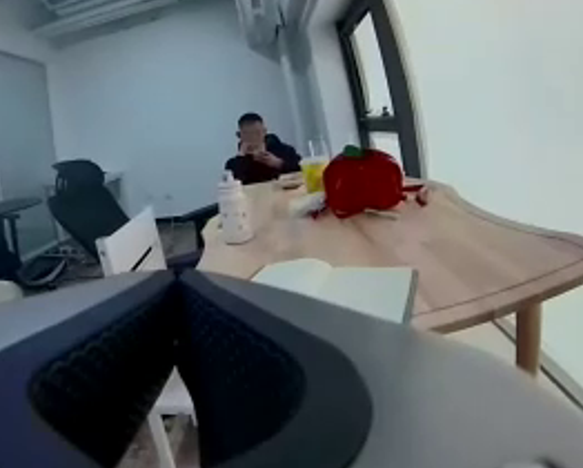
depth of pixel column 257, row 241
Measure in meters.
0.923 m.
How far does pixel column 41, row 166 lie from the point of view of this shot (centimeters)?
323.7 cm.
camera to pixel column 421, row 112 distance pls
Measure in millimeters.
1841 mm.
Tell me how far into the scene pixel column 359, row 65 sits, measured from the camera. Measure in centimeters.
256.7 cm.
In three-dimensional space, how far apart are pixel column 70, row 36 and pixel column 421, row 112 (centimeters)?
420.3 cm.
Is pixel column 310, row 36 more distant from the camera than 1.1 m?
Yes.
